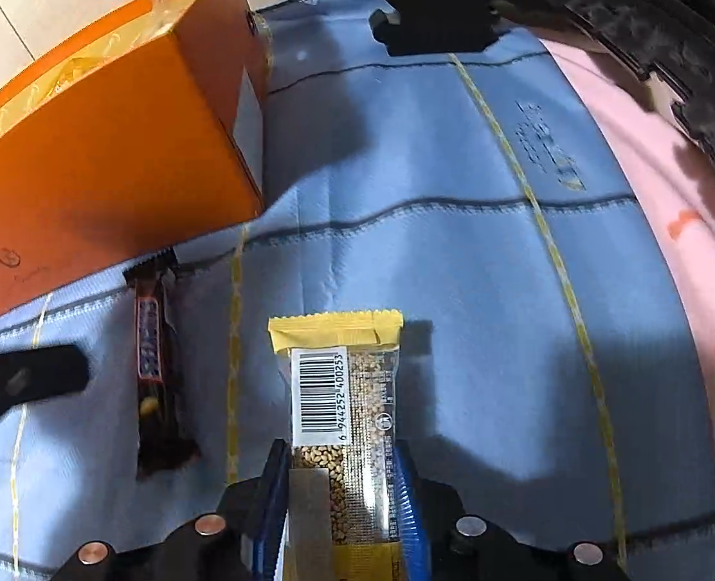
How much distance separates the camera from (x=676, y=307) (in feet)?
0.472

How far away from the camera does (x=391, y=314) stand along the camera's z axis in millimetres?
141

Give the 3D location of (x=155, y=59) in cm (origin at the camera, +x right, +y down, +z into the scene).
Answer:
(-7.6, -9.3, 12.0)

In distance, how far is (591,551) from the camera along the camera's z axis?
0.192ft

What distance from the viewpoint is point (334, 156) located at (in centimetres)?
22.2

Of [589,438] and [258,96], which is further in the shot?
[258,96]

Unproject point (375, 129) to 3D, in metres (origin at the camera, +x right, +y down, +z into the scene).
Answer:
(0.012, -0.101, 0.233)

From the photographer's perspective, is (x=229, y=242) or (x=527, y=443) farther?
(x=229, y=242)

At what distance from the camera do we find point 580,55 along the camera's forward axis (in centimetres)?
25.5

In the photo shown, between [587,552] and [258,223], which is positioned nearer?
[587,552]

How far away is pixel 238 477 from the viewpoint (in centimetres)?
13.6

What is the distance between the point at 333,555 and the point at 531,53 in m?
0.358

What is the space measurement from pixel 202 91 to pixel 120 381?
0.467 ft

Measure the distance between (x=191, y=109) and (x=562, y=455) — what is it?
0.201 meters

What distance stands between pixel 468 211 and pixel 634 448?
0.132 meters

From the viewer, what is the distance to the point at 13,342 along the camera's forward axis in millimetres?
199

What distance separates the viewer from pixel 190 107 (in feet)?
0.472

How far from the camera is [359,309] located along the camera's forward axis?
0.166 meters

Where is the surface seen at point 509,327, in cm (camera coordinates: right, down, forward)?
(6.2, 1.4, 15.3)

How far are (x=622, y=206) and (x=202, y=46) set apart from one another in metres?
0.223

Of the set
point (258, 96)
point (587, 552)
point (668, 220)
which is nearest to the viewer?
point (587, 552)

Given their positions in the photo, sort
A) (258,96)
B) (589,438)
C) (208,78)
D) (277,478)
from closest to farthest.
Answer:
(277,478), (589,438), (208,78), (258,96)

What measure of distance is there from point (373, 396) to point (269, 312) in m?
0.066
